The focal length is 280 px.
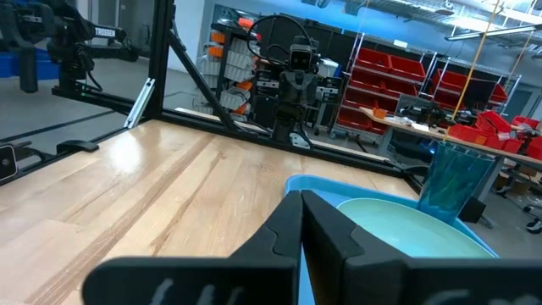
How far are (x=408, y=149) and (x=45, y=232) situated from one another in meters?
3.027

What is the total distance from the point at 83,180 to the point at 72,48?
43.8cm

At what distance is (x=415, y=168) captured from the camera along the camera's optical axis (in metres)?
0.769

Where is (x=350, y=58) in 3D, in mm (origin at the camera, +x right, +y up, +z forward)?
(1040, 1261, 3637)

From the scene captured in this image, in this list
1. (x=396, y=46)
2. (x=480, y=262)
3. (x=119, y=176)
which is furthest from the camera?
(x=396, y=46)

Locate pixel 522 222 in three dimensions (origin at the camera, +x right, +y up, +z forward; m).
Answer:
(2.693, -0.741, 2.908)

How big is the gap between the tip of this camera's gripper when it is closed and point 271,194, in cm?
39.4

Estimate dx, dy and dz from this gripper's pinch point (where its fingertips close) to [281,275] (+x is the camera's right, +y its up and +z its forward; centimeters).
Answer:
(-0.9, 0.3, -7.4)

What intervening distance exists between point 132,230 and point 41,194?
138mm

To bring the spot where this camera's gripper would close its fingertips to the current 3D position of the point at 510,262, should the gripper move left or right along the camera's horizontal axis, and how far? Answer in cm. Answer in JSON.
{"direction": "right", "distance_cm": 2.0}

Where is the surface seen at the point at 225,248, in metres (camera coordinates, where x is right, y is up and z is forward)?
(-0.058, -0.119, 0.340)

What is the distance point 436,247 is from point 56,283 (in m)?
0.517

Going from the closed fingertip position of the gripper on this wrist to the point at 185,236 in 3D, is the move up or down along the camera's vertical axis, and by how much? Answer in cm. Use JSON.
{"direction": "down", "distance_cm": 8.6}

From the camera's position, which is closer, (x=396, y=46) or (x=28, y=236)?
(x=28, y=236)

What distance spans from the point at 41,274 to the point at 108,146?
0.315 m

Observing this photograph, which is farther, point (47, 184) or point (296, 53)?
point (296, 53)

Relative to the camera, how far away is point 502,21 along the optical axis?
3.769m

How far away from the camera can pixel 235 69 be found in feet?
8.203

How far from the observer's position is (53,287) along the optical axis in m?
0.242

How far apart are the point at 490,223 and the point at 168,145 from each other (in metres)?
3.110

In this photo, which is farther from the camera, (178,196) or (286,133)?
(286,133)

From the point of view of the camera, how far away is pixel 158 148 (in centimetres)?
56.5

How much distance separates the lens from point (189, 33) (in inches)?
179.51

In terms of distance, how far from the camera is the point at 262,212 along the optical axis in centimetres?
43.8

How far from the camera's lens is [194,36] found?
179.62 inches

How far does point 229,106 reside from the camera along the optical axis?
2.670 m

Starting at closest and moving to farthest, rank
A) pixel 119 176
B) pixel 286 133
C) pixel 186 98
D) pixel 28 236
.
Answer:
pixel 28 236 → pixel 119 176 → pixel 286 133 → pixel 186 98
